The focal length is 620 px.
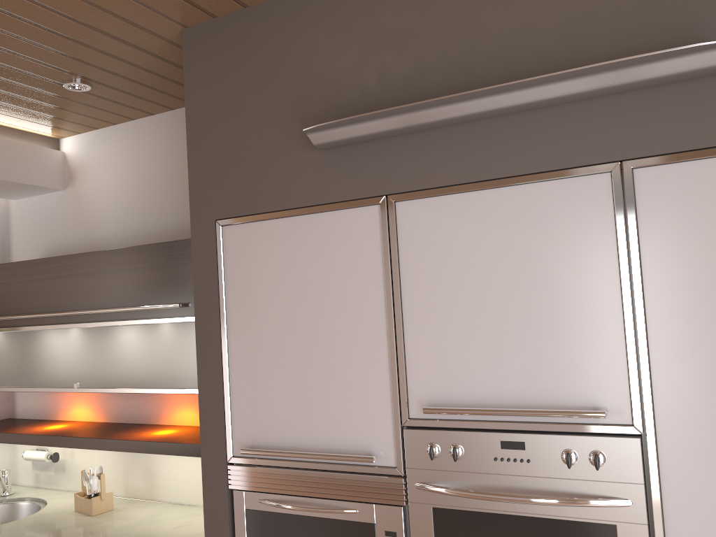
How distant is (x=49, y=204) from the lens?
3.23m

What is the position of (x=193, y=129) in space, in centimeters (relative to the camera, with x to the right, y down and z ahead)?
(-54, -45, 203)

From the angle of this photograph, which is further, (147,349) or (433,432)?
(147,349)

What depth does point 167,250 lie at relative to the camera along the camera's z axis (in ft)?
8.02

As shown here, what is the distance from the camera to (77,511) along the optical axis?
9.11 feet

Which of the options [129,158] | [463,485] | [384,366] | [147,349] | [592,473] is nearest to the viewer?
[592,473]

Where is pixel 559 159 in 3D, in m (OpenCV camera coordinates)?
(0.49, -0.27, 1.50)

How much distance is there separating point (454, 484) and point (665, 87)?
108cm

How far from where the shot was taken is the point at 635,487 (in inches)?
55.4

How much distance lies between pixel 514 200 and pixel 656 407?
584mm

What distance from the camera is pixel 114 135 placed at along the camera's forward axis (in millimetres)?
3034

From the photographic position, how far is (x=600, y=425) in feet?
4.76

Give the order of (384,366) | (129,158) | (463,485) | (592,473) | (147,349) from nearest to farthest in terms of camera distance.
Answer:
1. (592,473)
2. (463,485)
3. (384,366)
4. (147,349)
5. (129,158)

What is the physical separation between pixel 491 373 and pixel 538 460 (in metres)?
0.23

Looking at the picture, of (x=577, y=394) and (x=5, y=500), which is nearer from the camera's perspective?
(x=577, y=394)

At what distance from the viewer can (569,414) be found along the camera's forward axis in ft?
4.77

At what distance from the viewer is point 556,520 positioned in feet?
4.88

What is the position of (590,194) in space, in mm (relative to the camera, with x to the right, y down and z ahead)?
(555, -178, 1479)

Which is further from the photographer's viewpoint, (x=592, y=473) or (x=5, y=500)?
(x=5, y=500)

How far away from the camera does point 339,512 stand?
5.69 ft

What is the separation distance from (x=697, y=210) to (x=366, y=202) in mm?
816

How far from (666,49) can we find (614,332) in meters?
0.66

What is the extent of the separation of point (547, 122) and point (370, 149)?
1.57ft
